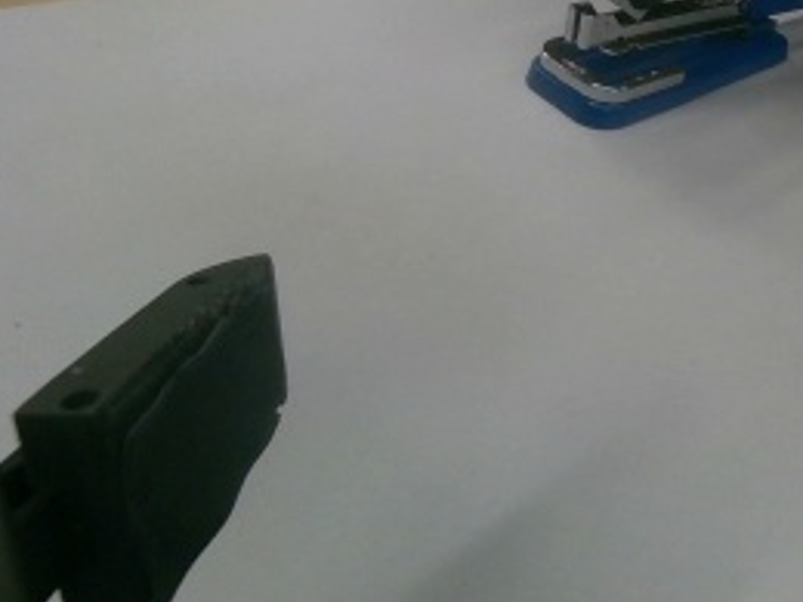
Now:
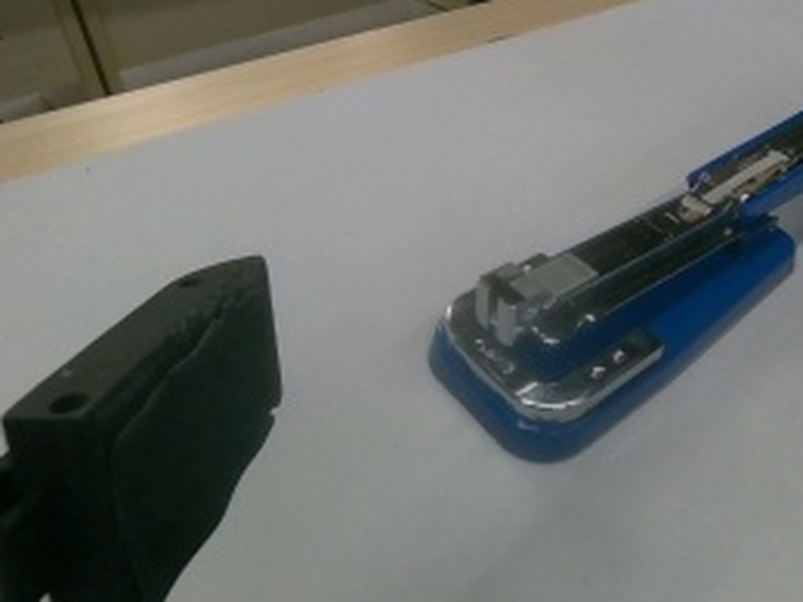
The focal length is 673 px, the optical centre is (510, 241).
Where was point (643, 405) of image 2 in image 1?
[668, 113]
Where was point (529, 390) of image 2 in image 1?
[595, 82]
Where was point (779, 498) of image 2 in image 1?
[751, 159]
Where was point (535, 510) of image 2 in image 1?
[594, 149]
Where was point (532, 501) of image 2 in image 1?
[592, 145]
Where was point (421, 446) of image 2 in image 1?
[522, 118]
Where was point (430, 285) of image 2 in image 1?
[525, 50]
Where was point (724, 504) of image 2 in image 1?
[715, 158]
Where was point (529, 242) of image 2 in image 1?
hidden
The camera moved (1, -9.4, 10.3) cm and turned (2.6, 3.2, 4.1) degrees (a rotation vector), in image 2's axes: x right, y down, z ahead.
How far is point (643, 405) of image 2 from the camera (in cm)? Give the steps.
In image 1: (668, 113)
Lens distortion: small
Without the rotation = (668, 113) rotated by (-2.6, -3.2, -4.1) degrees = (620, 136)
Disparity in y = 136 − 405 = -269 px
Pixels from centre = 136 − 241 = -105 px
Depth = (focal length × move down − pixels from centre × move ahead) / disparity = (673 × (-9.4) − (-105) × 10.3) / (-269) = (-6326.2 − (-1081.5)) / (-269) = -5244.7 / (-269) = 19.5 cm
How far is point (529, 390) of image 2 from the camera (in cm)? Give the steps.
In image 1: (595, 82)
Lens distortion: small
Without the rotation = (595, 82) rotated by (-2.6, -3.2, -4.1) degrees = (546, 110)
Disparity in y = 110 − 390 = -280 px
Pixels from centre = 110 − 241 = -131 px
Depth = (focal length × move down − pixels from centre × move ahead) / disparity = (673 × (-9.4) − (-131) × 10.3) / (-280) = (-6326.2 − (-1349.3)) / (-280) = -4976.9 / (-280) = 17.8 cm
